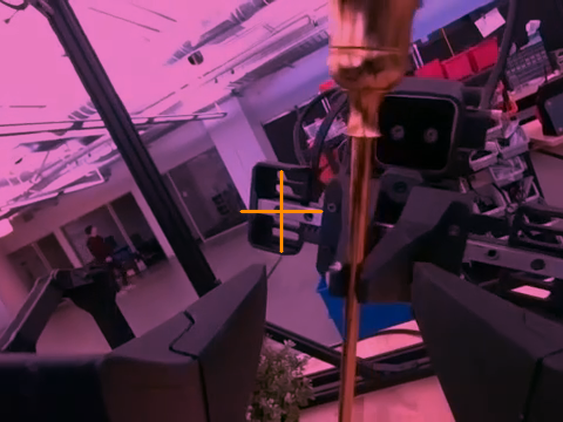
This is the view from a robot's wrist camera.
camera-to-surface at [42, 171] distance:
5.0 meters
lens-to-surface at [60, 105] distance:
3.9 meters
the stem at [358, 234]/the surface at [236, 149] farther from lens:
the surface at [236, 149]
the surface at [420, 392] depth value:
0.6 meters
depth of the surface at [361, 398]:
0.7 meters
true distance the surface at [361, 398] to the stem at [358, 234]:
0.7 meters
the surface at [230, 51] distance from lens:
4.9 meters
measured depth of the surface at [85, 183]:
5.1 meters
